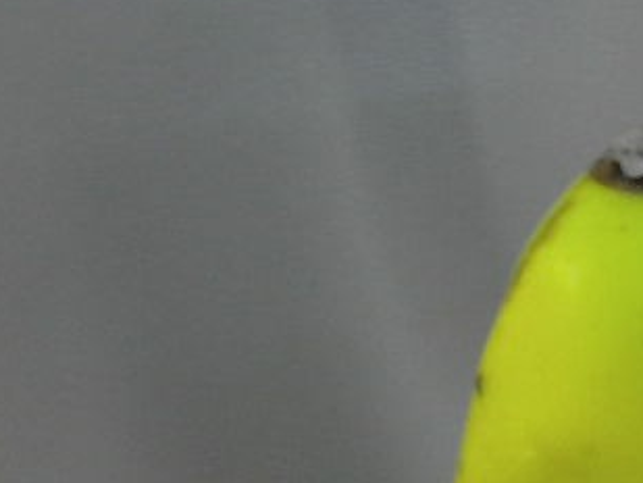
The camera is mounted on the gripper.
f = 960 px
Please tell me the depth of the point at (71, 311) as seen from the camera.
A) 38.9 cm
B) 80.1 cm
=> A
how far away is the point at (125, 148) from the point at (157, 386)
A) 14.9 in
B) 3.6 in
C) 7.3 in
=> B
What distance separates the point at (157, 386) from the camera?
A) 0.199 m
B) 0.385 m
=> B
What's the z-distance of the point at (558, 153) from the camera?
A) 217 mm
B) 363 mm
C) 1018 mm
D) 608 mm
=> B
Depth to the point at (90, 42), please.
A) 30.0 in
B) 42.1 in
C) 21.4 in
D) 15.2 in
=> D
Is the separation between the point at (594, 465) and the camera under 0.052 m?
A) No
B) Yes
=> A
